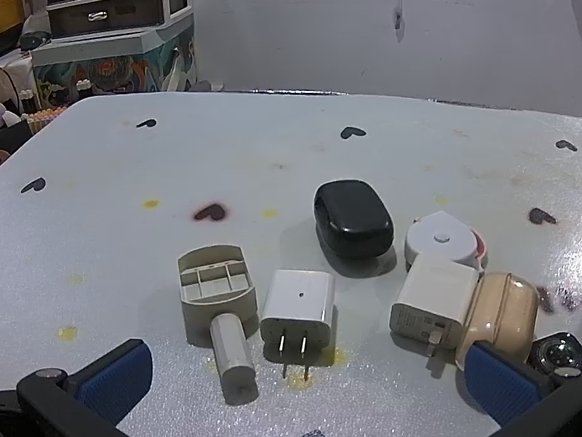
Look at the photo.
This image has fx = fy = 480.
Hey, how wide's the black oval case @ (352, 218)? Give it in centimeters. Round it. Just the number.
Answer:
5
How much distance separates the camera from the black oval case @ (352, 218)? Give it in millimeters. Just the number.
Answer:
336
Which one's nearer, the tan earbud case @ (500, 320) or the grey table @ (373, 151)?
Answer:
tan earbud case
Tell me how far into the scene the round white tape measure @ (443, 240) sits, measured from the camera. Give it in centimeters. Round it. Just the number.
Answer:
32
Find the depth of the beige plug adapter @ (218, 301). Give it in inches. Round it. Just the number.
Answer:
11
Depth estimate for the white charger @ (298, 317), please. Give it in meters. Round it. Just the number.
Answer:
0.27
